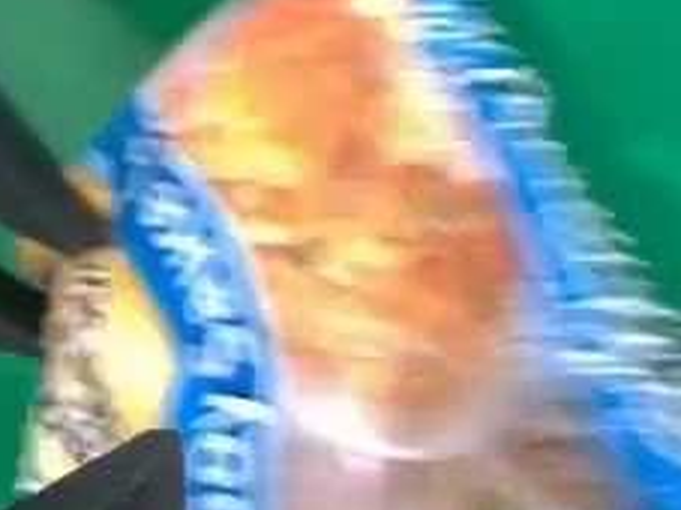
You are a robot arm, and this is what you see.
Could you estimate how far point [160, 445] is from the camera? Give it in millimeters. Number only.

102

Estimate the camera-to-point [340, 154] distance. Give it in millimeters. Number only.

130

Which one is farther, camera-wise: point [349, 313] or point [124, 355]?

point [124, 355]

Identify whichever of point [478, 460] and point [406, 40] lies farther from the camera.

point [406, 40]

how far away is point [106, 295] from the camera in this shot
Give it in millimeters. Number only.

153

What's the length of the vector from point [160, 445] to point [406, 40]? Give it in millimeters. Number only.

62

